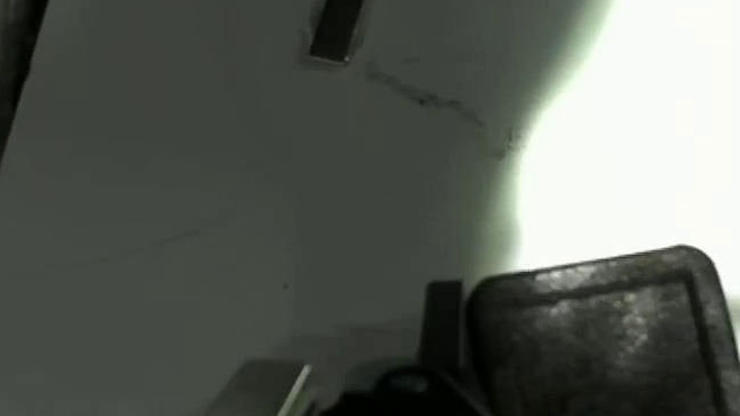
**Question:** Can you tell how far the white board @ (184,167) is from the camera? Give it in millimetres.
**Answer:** 205 mm.

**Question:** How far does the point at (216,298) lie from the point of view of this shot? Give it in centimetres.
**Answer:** 19.3 cm.

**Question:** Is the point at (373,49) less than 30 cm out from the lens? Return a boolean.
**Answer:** True

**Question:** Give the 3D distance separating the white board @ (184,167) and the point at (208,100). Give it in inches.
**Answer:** 0.7 in.

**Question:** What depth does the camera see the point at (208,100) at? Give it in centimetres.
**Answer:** 21.0 cm.

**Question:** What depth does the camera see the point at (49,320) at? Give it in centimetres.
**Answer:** 19.6 cm.

